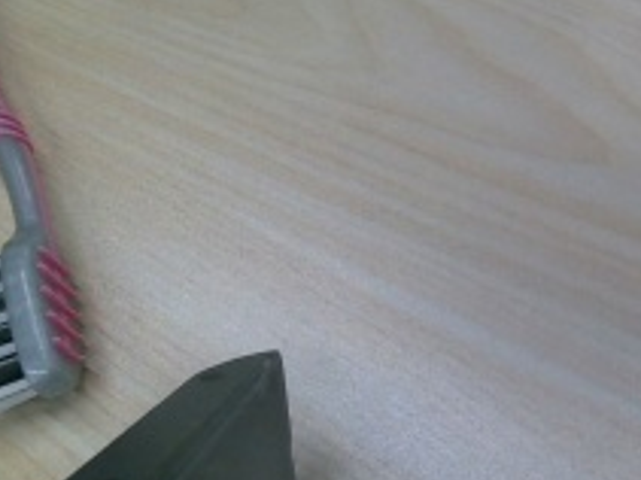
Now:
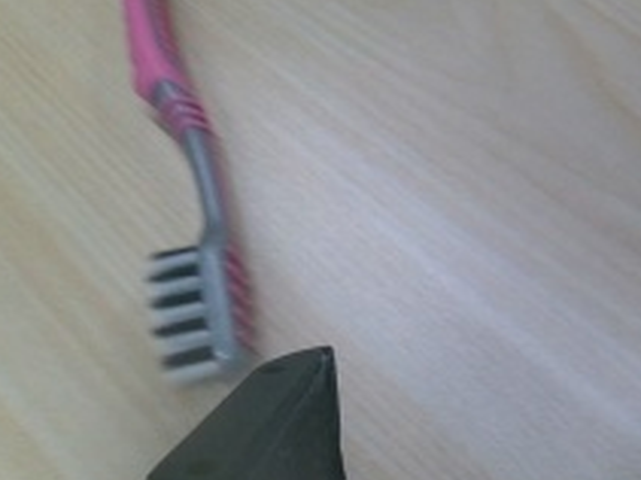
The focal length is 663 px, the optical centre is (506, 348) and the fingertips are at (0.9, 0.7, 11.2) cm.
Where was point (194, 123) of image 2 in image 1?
[5, 132]
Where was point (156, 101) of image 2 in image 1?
out of view
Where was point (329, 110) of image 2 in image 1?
[173, 113]
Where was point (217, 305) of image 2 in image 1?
[25, 310]
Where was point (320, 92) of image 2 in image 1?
[162, 98]
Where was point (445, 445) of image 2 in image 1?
[344, 441]
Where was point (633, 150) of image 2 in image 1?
[513, 104]
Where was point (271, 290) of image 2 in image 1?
[107, 299]
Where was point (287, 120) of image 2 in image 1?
[125, 130]
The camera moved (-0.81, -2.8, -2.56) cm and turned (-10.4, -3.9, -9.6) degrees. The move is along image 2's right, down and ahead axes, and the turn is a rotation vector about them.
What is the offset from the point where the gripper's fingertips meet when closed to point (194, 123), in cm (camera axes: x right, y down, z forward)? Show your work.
Same point in image 1: (5, 132)
Lens distortion: small
Without the rotation = (5, 132) rotated by (10.4, 3.9, 9.6) degrees = (86, -80)
Parallax in y = -80 − 123 = -203 px
Pixels from centre = -80 − 348 = -428 px
Depth = (focal length × move down − pixels from centre × move ahead) / parallax = (663 × (-2.8) − (-428) × (-2.56)) / (-203) = (-1856.4 − 1095.68) / (-203) = -2952.08 / (-203) = 14.5 cm
Right of the camera = (x − centre x) × depth / focal length = (194 − 506) × 14.5 / 663 = -6.8 cm
Down from the camera = (y − centre y) × depth / focal length = (123 − 348) × 14.5 / 663 = -4.9 cm
Offset = (right, down, depth) − fingertips = (-6.8, -4.9, 14.5) − (0.9, 0.7, 11.2) = (-7.7, -5.6, 3.3) cm
Between the fingers? no
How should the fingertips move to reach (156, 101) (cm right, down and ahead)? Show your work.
Same point in image 1: out of view, so can't triangulate
Estimated depth ≈ 14.9 cm
Right of the camera = (x − centre x) × depth / focal length = (156 − 506) × 14.9 / 663 = -7.9 cm
Down from the camera = (y − centre y) × depth / focal length = (101 − 348) × 14.9 / 663 = -5.6 cm
Offset = (right, down, depth) − fingertips = (-7.9, -5.6, 14.9) − (0.9, 0.7, 11.2) = (-8.8, -6.3, 3.7) cm
Between the fingers? no
